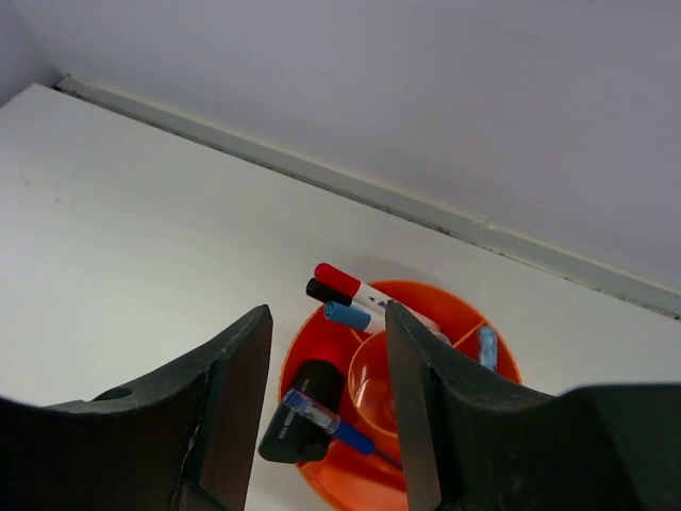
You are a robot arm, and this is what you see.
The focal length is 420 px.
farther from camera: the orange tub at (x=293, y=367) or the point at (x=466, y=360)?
the orange tub at (x=293, y=367)

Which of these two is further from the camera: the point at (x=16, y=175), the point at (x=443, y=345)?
the point at (x=16, y=175)

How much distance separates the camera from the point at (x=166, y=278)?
40.2 cm

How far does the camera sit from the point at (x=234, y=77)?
42.5 cm

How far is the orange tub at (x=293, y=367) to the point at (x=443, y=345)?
17.8 cm

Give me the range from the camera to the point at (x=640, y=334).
36.1 cm

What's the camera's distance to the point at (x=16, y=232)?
43.5 cm

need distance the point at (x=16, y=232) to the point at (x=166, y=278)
18.2 cm

